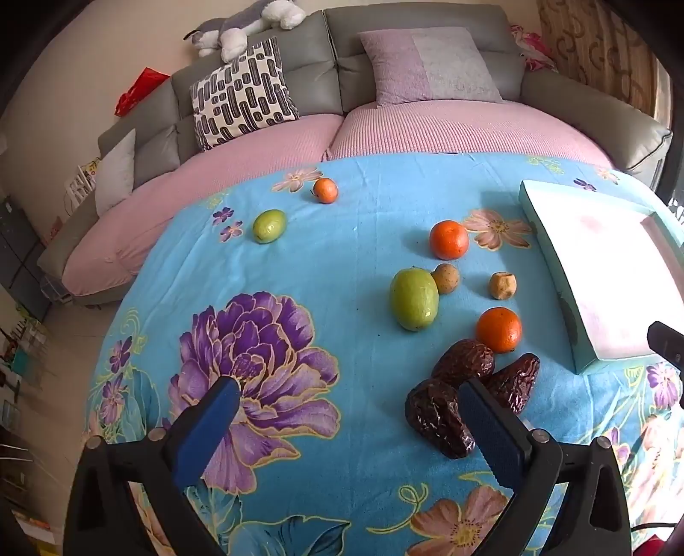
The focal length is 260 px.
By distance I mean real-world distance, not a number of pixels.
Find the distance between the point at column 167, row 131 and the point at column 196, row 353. 130.5 cm
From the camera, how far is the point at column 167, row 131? 85.8 cm
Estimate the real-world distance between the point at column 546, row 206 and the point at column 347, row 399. 32.2 cm
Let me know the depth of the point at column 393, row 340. 20.1 cm
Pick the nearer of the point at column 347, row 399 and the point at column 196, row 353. The point at column 347, row 399
